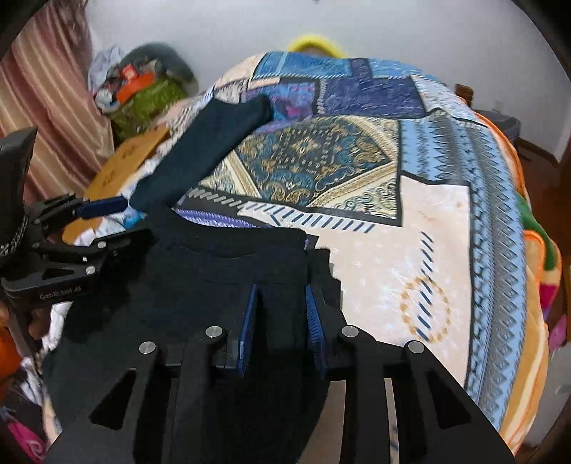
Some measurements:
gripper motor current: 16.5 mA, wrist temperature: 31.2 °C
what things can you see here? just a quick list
dark clothing, patchwork quilt, black gripper parts, patterned curtain, pale wall
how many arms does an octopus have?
an octopus has eight arms.
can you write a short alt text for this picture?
black gripper jaws reach over dark clothing spread on a colorful patchwork quilt.
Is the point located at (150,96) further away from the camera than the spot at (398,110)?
yes
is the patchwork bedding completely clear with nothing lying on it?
no, there's dark fabric lying on top of it.
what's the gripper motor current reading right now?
the gripper motor current is 16.5 mA.
